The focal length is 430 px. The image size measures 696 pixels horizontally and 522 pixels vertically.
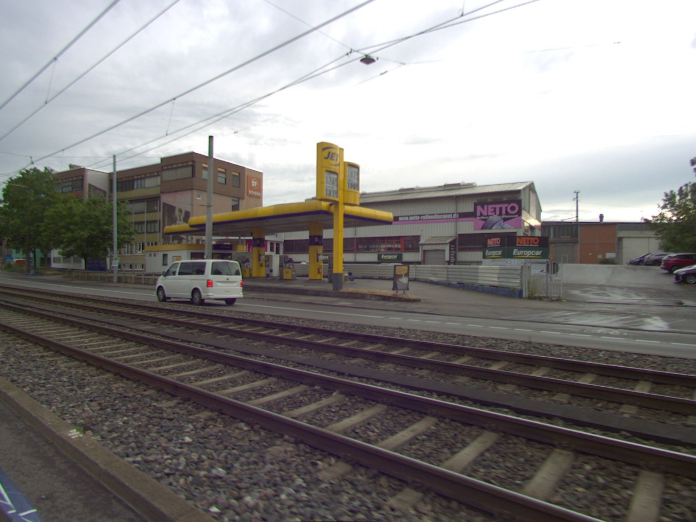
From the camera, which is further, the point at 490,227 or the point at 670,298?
the point at 490,227

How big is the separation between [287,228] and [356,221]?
879 centimetres

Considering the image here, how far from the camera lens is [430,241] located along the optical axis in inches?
1964

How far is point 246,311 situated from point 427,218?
3792 centimetres

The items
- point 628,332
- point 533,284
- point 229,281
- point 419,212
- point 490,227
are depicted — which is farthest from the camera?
point 419,212

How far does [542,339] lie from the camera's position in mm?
9967

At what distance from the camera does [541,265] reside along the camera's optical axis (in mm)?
21437

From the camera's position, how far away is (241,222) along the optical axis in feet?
109

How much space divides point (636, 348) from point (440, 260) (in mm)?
39421

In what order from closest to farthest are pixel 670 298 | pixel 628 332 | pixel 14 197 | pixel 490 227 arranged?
pixel 628 332, pixel 670 298, pixel 490 227, pixel 14 197

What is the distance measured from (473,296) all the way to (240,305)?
12.7 metres

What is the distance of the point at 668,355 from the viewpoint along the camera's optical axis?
26.9 ft

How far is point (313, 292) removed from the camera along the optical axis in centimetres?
2490

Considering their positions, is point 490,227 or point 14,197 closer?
point 490,227

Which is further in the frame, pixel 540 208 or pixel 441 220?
pixel 540 208

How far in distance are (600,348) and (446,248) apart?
3916cm

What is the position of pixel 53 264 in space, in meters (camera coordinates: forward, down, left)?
(72.40, 0.63, 49.99)

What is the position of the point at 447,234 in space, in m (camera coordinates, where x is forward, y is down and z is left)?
(50.29, -2.97, -11.43)

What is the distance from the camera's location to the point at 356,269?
3897cm

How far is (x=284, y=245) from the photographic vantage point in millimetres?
62440

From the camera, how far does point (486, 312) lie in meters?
17.2

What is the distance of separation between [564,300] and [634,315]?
5.39 m

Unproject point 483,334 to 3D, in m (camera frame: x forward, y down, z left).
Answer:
(10.96, 1.77, -3.39)
